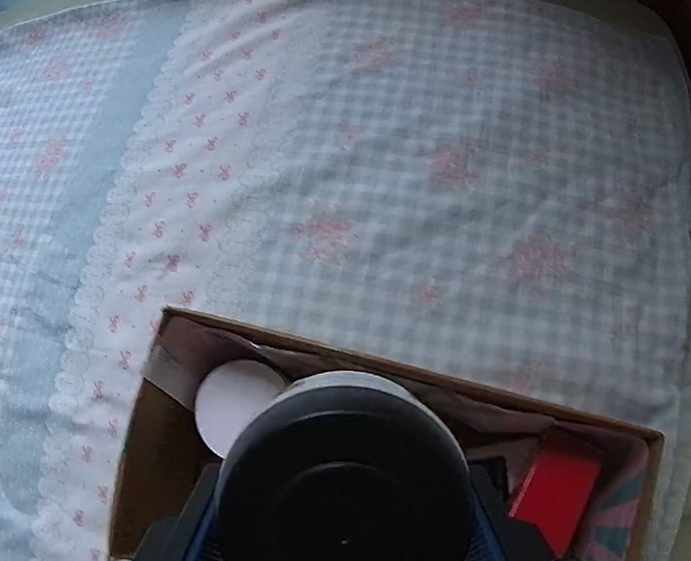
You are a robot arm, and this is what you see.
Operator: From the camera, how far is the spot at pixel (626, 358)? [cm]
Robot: 32.8 centimeters.
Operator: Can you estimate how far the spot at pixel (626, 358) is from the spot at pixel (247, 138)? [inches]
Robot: 15.0 inches.
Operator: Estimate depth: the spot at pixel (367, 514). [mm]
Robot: 78 millimeters.
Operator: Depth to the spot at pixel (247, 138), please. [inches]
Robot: 17.3 inches.
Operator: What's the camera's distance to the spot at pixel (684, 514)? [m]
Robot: 0.283 meters.
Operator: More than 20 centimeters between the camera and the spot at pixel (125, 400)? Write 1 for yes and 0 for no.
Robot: 1
